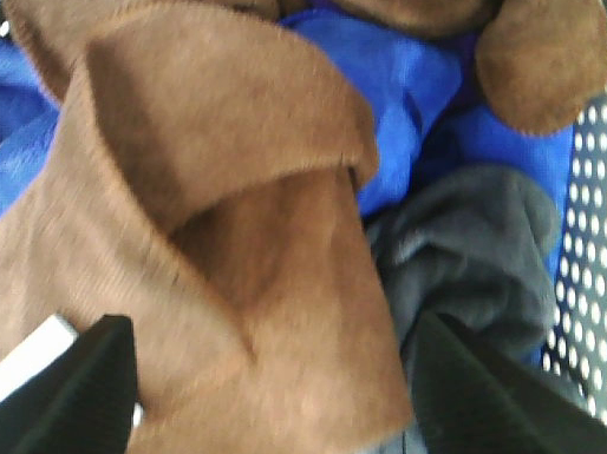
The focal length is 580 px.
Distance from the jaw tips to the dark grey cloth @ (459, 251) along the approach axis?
3.6in.
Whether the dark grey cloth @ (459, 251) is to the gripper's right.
Yes.
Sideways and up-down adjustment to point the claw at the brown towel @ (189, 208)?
Left: 0.9in, up: 0.6in.
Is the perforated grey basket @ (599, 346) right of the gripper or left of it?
Right.
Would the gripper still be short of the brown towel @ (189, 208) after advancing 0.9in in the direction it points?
Yes.
